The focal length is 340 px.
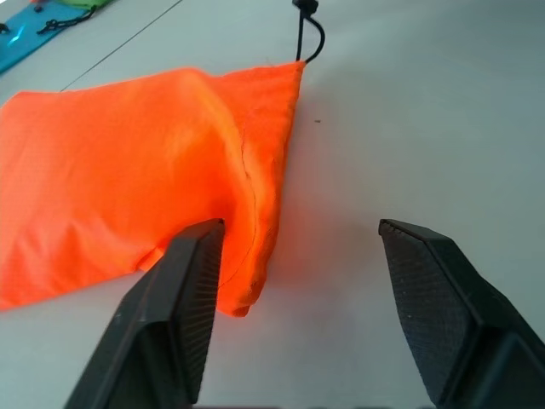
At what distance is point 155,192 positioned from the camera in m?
0.119

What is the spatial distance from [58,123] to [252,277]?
0.127 meters

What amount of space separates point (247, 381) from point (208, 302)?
33 millimetres

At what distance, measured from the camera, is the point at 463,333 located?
6.2 cm

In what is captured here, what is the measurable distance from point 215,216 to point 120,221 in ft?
0.111

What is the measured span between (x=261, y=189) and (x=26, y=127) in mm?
135

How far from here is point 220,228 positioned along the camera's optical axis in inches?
3.87

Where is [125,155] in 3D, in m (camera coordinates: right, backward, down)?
(-0.058, -0.133, -0.021)

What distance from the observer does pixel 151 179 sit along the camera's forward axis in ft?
0.401

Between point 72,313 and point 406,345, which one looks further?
point 72,313

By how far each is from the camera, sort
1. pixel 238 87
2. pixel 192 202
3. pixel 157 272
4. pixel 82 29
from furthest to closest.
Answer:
1. pixel 82 29
2. pixel 238 87
3. pixel 192 202
4. pixel 157 272

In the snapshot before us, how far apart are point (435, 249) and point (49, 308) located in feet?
0.476

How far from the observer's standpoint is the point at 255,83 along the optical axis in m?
0.163

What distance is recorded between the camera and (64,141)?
5.92 inches

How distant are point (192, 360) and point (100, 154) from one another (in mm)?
103

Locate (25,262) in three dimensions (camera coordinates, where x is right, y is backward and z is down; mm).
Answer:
(-98, -133, 22)

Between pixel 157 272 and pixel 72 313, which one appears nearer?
pixel 157 272

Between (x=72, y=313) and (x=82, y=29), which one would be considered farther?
(x=82, y=29)

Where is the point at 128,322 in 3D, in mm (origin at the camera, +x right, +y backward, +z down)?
(-26, -61, 21)

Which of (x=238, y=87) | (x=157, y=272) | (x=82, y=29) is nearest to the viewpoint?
(x=157, y=272)

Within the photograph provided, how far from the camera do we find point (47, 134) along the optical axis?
6.20 inches

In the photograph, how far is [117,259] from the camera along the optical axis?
0.123 metres

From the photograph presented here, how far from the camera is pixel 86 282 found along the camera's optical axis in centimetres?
13.4
